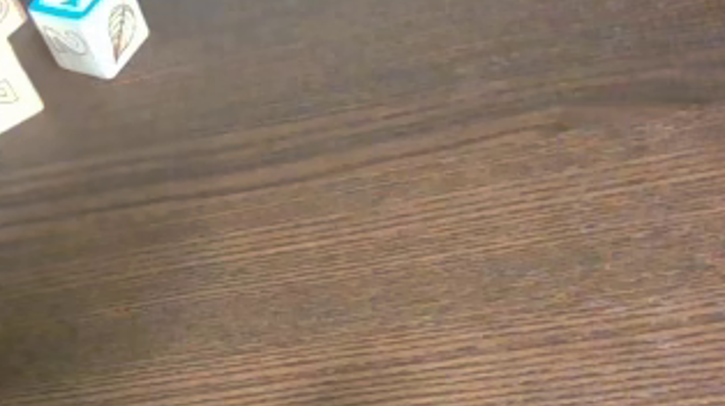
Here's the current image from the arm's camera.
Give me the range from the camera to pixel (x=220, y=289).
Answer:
Roughly 230mm.
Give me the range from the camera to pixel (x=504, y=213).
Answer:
Roughly 240mm.
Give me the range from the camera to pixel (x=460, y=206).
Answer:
Roughly 242mm.
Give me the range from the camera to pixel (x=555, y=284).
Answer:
Roughly 223mm.
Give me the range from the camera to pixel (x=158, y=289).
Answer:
Roughly 232mm.
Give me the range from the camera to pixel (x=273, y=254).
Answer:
Roughly 237mm.
